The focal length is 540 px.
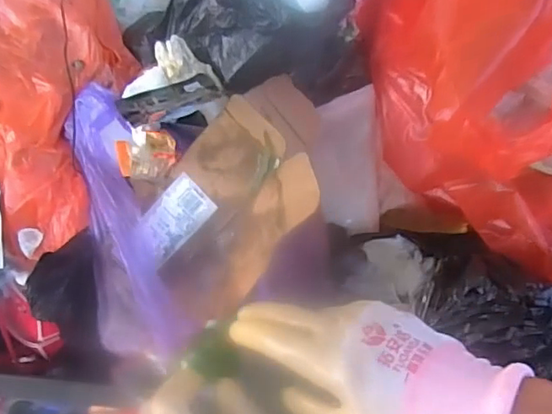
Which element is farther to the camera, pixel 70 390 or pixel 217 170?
pixel 70 390

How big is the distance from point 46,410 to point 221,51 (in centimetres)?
98.7

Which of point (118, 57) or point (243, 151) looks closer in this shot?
point (243, 151)

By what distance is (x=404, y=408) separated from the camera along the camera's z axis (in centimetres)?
31.0

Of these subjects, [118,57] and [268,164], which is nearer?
[268,164]

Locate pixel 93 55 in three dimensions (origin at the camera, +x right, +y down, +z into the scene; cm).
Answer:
(-20.2, -16.1, 59.4)

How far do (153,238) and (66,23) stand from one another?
246 mm

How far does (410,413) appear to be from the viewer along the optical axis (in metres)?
0.31

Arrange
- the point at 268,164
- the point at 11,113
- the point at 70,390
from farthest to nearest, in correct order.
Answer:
the point at 70,390, the point at 11,113, the point at 268,164

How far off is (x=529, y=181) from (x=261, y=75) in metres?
0.26

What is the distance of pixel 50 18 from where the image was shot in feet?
1.93

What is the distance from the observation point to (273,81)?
549 millimetres

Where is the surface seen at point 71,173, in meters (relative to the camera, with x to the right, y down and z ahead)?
(-0.220, -0.034, 0.563)

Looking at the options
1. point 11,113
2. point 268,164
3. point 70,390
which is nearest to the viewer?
point 268,164

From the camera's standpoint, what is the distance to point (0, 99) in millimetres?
565

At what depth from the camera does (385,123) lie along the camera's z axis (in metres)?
0.57

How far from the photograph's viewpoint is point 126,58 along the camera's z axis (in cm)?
61.1

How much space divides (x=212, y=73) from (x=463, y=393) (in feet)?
1.31

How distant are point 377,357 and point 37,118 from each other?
16.96 inches

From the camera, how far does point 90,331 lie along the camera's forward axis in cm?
58.8

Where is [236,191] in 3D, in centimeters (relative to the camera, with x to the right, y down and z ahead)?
(-4.1, -1.2, 52.8)

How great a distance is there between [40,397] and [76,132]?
33.62 inches

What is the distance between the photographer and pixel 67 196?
56.5cm
